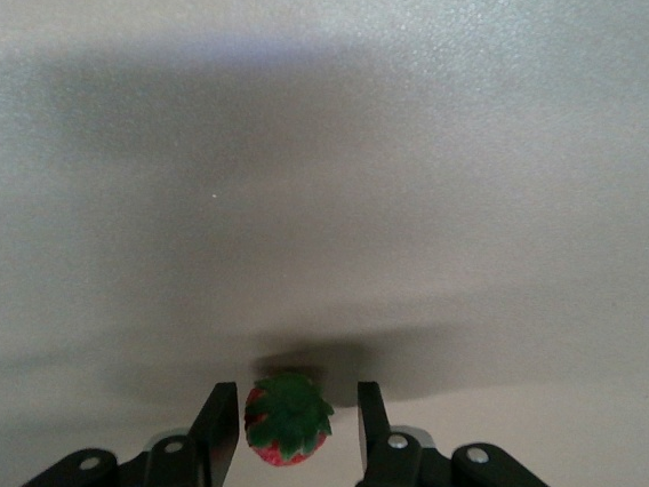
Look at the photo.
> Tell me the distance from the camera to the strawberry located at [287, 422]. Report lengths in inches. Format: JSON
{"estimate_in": 5.6}
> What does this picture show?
A red strawberry with a green leafy top sits between two black gripper fingers over a plain, pale surface.
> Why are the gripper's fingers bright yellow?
They aren't yellow; the gripper's fingers are black.
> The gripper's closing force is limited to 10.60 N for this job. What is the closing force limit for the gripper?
10.60 N
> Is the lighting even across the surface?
No, there are soft, dark shadows.
